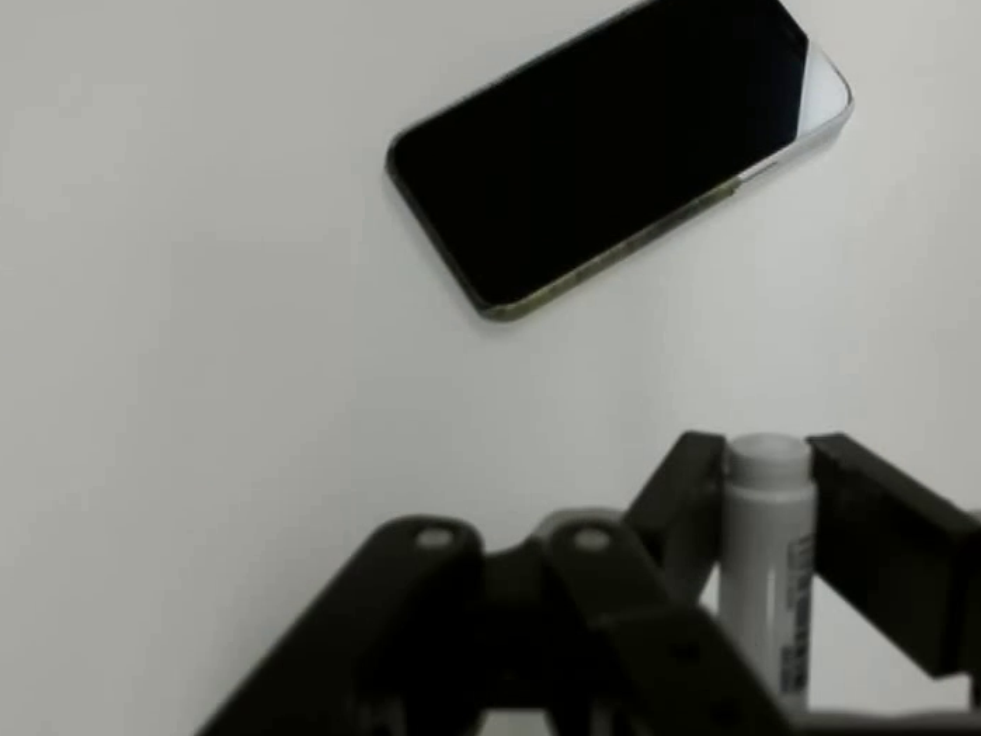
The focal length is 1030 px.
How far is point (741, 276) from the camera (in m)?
0.340
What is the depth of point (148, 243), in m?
0.337
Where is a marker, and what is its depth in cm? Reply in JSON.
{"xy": [772, 493], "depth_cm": 15.3}
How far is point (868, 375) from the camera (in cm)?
33.1
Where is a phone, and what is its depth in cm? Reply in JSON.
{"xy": [691, 93], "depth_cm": 35.1}
